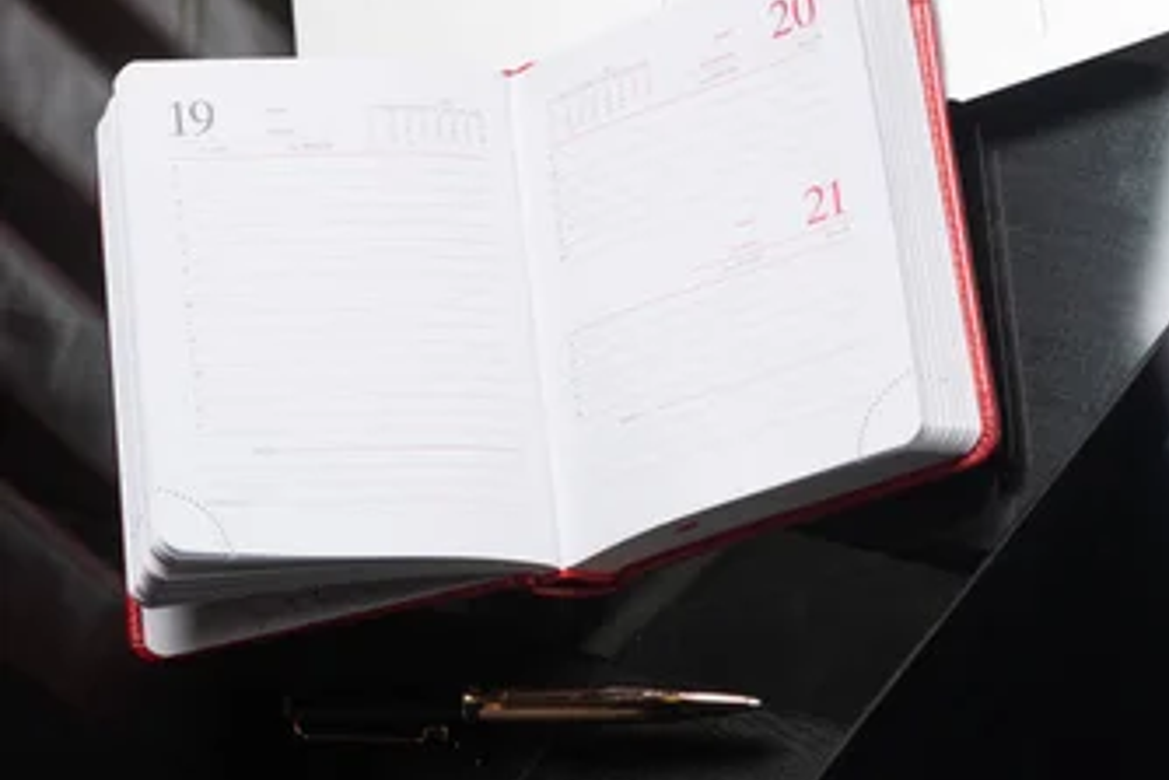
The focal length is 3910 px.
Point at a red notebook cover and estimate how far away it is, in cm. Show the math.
Location: (827, 505)
Edges: (141, 659), (967, 211)
Size in pixels = √((967 - 141)² + (659 - 211)²) = 940 px
True size ≈ 26.5 cm
Depth = focal length · true size / size in pixels = 3910 · 26.5 / 940 = 110.2 cm
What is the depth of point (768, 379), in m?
1.065
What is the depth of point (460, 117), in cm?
111.7
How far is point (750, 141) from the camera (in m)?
1.084
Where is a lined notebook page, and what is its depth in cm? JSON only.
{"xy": [712, 253], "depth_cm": 108.2}
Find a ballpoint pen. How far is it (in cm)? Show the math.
Location: (502, 711)
Edges: (292, 722), (757, 701)
Size in pixels = √((757 - 292)² + (722 - 701)²) = 465 px
True size ≈ 13.3 cm
Depth = focal length · true size / size in pixels = 3910 · 13.3 / 465 = 111.8 cm
